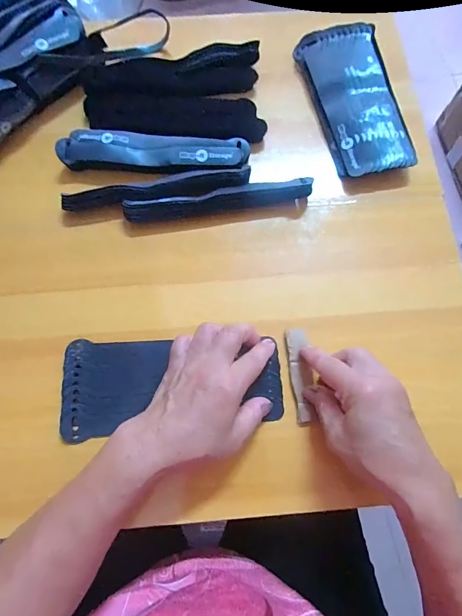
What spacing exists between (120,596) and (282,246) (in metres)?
0.36

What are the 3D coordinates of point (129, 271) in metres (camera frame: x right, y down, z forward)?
(-0.112, -0.041, 0.396)

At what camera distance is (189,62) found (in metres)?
0.42

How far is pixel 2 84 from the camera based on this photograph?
384mm

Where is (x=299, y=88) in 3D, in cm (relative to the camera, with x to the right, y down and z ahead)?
(8.5, -27.1, 44.2)

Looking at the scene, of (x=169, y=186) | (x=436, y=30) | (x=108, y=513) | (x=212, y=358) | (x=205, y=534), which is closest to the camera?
(x=108, y=513)

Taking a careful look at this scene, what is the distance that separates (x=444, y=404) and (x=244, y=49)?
0.46 metres

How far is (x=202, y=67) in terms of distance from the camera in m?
0.42

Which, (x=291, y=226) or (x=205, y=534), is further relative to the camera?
(x=205, y=534)

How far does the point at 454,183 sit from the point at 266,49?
2.637 feet

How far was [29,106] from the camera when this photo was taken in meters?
0.41

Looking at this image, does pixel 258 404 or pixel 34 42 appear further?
pixel 34 42

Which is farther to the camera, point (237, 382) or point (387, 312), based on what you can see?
point (387, 312)

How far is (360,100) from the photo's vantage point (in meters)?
0.41

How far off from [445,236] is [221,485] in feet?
1.12

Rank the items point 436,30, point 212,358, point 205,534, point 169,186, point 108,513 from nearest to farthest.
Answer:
point 108,513 < point 212,358 < point 169,186 < point 205,534 < point 436,30

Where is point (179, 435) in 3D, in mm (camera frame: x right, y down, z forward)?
(-38, 94, 264)

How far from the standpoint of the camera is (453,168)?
99.3 cm

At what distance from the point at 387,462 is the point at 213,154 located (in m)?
0.33

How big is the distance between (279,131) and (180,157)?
0.13 metres

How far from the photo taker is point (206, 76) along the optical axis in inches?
16.80

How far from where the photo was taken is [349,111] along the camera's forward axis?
0.41 m

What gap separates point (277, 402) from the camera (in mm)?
330
